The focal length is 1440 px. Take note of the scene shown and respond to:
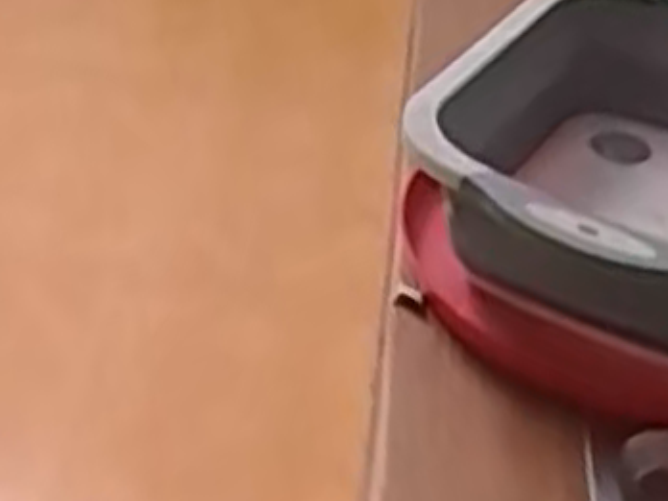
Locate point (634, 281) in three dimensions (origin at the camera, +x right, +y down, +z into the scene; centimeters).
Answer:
(16.2, 1.6, 78.1)

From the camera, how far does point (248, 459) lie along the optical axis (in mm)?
1887

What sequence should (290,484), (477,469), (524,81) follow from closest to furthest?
(477,469) < (524,81) < (290,484)

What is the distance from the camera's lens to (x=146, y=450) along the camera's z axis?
6.320 feet

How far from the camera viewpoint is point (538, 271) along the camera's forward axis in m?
0.821

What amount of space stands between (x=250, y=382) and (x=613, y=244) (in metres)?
1.235

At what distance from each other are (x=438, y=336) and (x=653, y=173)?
0.227m

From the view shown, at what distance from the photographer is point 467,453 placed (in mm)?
813

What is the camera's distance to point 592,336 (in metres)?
0.842

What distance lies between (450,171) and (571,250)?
0.080 metres

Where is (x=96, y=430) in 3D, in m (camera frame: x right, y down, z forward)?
(-0.322, 0.244, 1.958)

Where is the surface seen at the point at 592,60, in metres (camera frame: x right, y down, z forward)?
(0.183, -0.135, 1.016)

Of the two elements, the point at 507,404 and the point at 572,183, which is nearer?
the point at 507,404

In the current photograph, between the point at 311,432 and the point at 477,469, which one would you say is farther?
the point at 311,432

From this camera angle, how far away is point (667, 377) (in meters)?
0.837

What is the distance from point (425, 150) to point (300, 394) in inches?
45.24

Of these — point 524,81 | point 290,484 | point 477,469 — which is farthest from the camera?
point 290,484

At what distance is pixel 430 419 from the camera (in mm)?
846

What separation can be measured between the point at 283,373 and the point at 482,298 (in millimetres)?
1082

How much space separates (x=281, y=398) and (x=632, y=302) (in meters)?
1.176

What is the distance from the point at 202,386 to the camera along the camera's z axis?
198.0 cm

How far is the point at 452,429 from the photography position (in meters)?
0.831
